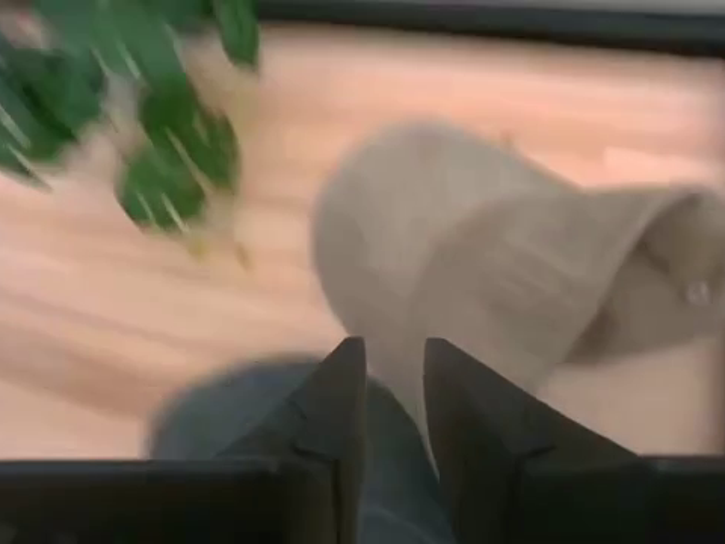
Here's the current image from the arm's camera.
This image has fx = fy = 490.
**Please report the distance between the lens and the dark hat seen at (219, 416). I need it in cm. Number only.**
24.1

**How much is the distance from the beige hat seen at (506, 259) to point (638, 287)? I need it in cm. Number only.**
7.3

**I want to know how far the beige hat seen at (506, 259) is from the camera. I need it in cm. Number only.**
20.3

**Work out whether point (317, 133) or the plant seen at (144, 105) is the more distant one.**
point (317, 133)

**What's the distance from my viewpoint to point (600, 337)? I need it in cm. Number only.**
24.4

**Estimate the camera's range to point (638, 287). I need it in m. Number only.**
0.227

